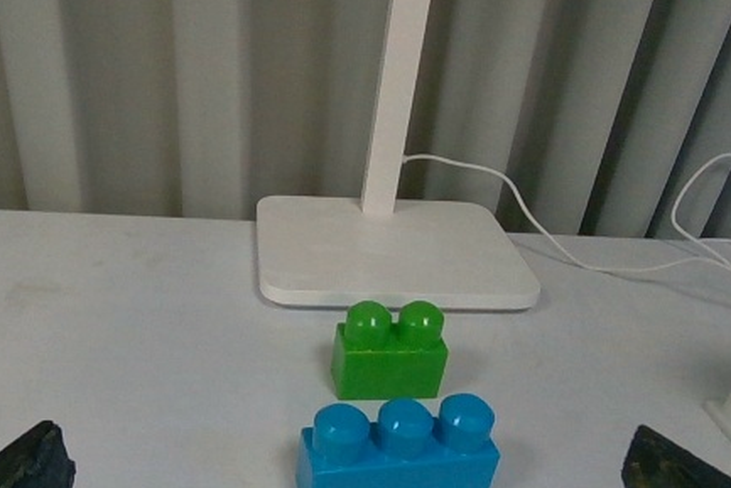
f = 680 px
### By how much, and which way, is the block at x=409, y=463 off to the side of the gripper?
Right by 5.4 cm.

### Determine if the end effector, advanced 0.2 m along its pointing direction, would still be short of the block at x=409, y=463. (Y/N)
N.

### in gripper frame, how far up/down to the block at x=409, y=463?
Down by 15.3 cm.

